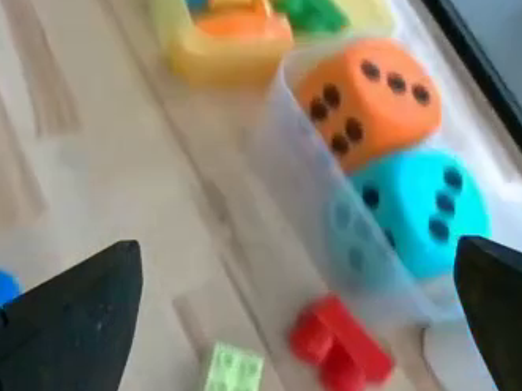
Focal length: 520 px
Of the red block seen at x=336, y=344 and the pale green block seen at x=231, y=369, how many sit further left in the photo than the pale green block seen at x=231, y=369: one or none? none
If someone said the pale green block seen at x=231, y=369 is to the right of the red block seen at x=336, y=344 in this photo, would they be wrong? yes
